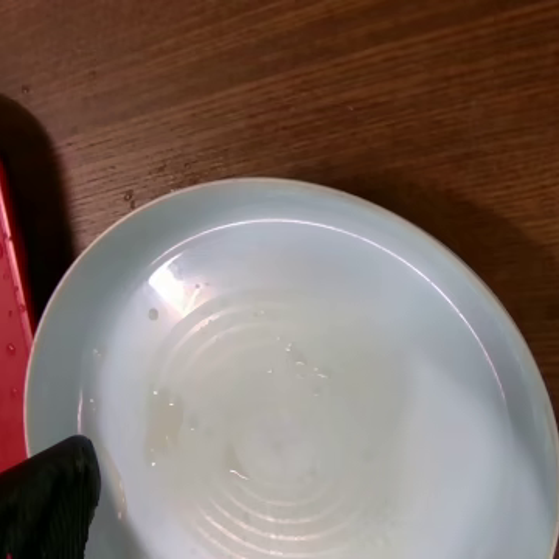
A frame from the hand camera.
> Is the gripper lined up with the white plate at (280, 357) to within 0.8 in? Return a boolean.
false
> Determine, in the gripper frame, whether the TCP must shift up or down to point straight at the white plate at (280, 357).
down
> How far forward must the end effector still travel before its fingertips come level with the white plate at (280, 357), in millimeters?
80 mm
